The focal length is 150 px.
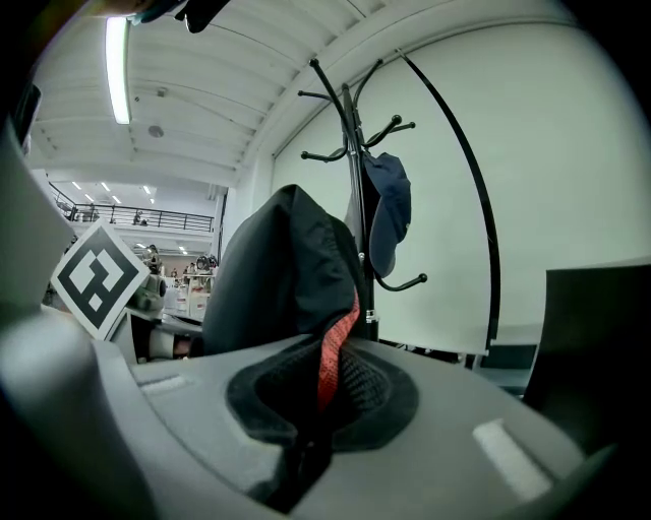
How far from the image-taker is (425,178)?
0.543 m

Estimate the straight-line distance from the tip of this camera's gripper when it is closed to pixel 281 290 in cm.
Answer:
4.0

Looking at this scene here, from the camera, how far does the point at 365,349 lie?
8.2 centimetres

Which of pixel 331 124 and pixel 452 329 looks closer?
pixel 452 329

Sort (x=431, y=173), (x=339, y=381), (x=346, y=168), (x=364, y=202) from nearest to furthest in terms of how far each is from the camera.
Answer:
(x=339, y=381)
(x=364, y=202)
(x=431, y=173)
(x=346, y=168)

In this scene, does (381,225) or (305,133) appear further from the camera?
(305,133)

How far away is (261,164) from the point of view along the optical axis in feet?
5.392

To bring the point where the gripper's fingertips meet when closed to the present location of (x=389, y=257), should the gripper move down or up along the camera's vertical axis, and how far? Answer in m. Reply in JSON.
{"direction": "up", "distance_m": 0.055}

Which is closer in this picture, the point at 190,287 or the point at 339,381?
the point at 339,381

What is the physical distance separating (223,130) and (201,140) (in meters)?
0.401

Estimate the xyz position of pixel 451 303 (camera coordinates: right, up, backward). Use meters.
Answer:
(0.455, -0.163, -0.461)

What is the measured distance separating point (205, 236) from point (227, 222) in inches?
176.32

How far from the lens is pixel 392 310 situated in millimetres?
624

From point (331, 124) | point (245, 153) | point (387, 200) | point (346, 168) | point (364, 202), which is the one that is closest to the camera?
point (387, 200)

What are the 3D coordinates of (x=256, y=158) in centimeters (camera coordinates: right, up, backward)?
(-88.4, 126.8, -164.9)

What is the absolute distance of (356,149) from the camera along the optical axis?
31.6 centimetres

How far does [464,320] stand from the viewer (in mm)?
418

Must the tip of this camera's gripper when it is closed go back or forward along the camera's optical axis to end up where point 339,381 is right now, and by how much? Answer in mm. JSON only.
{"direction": "back", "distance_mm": 22}

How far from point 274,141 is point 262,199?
0.744m

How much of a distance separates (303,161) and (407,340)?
148.6 cm

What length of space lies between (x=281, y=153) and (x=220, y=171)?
4.720 ft

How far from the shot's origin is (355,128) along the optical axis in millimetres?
325

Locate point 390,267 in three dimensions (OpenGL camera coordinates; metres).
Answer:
(0.124, -0.017, -0.288)

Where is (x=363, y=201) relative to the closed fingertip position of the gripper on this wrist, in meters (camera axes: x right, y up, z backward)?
(0.083, 0.172, -0.196)

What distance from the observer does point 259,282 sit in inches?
4.10

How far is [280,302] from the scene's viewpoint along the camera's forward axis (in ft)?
0.353

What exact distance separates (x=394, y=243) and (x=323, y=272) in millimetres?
199
